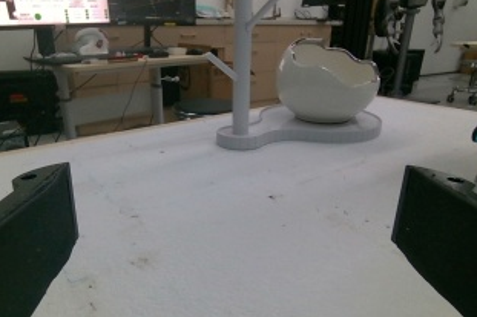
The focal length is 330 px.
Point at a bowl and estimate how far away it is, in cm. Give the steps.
Pixel: (328, 81)
Opposite edges: (278, 67), (369, 102)
Size in pixels = √((369 - 278)² + (102 - 67)²) = 97 px
Physical size ≈ 12.6 cm
Depth = focal length · physical size / size in pixels = 330 · 12.6 / 97 = 42.9 cm
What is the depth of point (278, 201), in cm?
27.9
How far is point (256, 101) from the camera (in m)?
3.068
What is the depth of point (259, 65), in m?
2.952
